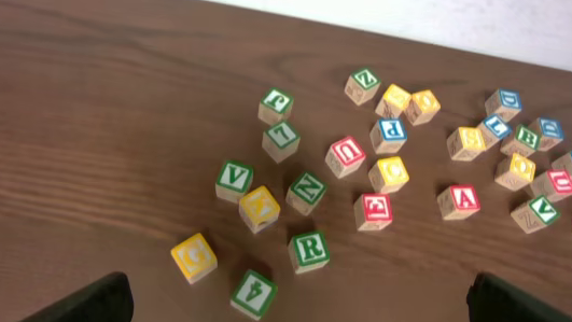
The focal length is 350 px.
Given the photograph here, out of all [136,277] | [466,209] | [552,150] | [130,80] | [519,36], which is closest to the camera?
[136,277]

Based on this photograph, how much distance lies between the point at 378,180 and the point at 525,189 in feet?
0.670

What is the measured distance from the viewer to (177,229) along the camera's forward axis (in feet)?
1.140

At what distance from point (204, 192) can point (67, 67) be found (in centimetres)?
23.2

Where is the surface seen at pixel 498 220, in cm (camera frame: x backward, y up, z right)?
(-40.0, -7.0, 25.0)

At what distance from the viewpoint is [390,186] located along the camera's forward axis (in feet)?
1.231

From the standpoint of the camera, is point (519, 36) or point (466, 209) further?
point (519, 36)

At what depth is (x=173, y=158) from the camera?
0.384 m

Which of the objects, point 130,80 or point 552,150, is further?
point 552,150

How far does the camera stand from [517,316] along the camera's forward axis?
7.3 cm

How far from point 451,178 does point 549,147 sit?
155 mm

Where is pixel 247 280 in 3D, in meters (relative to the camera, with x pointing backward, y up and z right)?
(-0.304, -0.104, -0.034)

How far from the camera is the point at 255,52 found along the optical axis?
1.561ft

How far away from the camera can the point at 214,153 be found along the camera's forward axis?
1.292 ft

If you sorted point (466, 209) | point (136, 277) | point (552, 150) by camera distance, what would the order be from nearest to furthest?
1. point (136, 277)
2. point (466, 209)
3. point (552, 150)

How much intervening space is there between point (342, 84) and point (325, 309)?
28.4 centimetres

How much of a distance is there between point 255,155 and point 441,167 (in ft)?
0.746

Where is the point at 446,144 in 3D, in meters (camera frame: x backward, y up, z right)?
(-0.443, 0.021, 0.207)

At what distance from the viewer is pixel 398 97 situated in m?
0.431

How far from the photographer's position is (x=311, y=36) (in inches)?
19.92

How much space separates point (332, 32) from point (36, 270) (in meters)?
0.455

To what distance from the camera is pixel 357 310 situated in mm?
331

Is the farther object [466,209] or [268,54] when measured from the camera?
[268,54]
